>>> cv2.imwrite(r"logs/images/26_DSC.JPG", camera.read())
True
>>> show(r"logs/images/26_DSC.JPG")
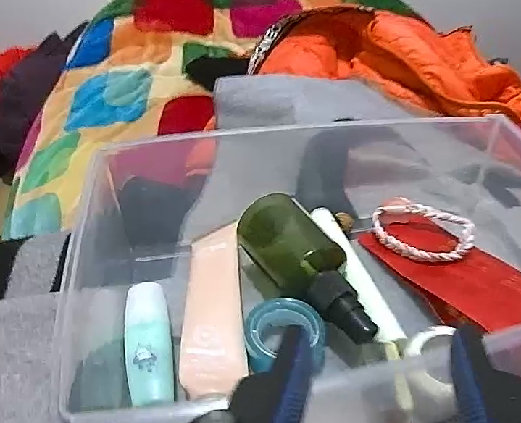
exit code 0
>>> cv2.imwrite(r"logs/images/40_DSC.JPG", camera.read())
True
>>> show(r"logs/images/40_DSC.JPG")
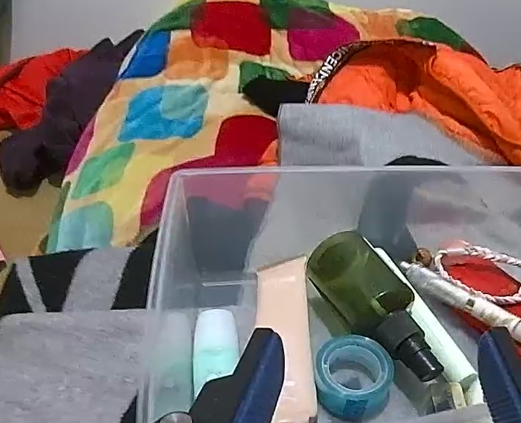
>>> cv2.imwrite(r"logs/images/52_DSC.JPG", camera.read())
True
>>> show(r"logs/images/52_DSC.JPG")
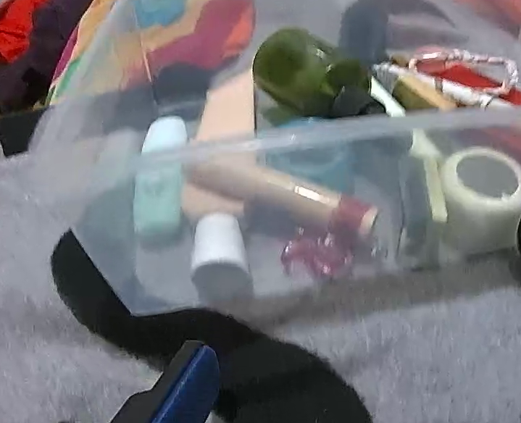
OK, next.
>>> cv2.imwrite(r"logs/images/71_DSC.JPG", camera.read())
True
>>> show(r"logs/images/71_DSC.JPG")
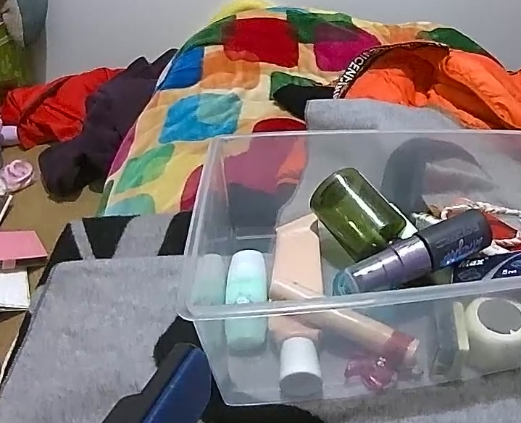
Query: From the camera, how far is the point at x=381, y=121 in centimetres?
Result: 43.1 centimetres
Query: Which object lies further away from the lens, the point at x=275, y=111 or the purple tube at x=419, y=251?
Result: the point at x=275, y=111
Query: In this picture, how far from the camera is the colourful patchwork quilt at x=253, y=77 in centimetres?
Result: 78.4 centimetres
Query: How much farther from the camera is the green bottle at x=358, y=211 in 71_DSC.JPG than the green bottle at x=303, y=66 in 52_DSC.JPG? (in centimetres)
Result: 6.4 centimetres
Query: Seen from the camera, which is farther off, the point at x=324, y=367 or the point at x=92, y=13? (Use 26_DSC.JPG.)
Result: the point at x=92, y=13
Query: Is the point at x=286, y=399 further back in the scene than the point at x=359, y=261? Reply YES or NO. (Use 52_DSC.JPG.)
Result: NO
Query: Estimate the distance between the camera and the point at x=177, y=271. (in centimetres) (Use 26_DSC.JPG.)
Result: 26.3 centimetres
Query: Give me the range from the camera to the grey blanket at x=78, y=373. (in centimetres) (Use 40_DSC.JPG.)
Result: 21.9 centimetres
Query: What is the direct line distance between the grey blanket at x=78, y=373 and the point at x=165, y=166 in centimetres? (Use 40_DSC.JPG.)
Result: 35.5 centimetres
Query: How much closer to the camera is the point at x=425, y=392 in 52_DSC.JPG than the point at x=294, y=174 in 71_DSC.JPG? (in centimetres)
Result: 17.7 centimetres
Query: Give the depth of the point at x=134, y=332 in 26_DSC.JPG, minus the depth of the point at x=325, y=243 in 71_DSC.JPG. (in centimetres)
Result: -8.9 centimetres
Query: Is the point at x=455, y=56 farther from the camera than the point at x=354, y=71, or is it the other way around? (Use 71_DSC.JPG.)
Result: the point at x=354, y=71
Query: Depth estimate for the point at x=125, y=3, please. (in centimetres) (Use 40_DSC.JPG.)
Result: 155.4 centimetres
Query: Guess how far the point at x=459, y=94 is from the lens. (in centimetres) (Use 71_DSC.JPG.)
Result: 52.2 centimetres
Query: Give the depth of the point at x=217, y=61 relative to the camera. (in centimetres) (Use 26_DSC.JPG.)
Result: 65.5 centimetres
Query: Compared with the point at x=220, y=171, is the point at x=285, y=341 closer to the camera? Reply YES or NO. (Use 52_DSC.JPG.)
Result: NO
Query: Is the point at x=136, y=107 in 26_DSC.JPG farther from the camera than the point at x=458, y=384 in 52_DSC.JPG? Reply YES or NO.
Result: YES
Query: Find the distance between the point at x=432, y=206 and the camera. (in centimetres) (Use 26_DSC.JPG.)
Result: 27.2 centimetres
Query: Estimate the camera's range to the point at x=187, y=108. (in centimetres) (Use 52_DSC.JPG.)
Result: 25.8 centimetres
